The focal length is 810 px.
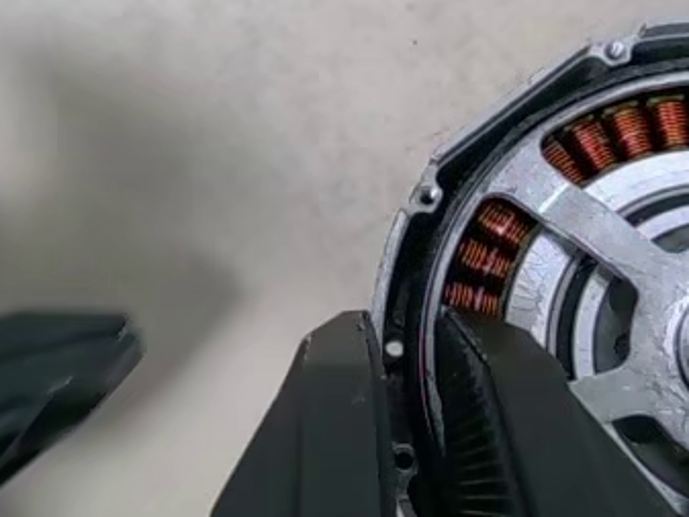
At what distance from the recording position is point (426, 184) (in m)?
0.107

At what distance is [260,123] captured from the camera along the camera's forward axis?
0.174 meters

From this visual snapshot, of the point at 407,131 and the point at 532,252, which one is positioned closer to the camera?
the point at 532,252

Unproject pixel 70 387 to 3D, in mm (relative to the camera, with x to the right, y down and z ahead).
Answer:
(-44, 21, 128)

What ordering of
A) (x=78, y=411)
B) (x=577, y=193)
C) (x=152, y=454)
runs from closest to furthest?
(x=577, y=193) < (x=78, y=411) < (x=152, y=454)

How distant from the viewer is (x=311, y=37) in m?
0.173

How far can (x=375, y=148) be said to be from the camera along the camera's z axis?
16.6cm

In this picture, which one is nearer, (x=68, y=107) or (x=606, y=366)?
(x=606, y=366)

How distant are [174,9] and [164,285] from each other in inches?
2.50

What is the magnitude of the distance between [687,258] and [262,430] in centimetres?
5.4

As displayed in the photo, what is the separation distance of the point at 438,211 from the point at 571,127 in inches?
0.79

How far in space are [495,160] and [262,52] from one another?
0.087 metres

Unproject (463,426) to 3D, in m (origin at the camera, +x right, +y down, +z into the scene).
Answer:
(0.012, 0.017, 0.083)

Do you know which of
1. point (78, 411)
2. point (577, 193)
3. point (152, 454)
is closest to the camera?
point (577, 193)

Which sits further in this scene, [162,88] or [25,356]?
[162,88]

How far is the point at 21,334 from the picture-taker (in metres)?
0.130

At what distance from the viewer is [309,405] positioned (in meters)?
0.074

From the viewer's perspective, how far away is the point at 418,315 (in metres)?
0.104

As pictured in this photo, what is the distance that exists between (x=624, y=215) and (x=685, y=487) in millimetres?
33

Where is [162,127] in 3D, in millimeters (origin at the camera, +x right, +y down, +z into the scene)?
(-41, -30, 180)

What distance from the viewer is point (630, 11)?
152 mm

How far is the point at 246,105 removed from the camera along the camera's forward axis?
6.90 inches
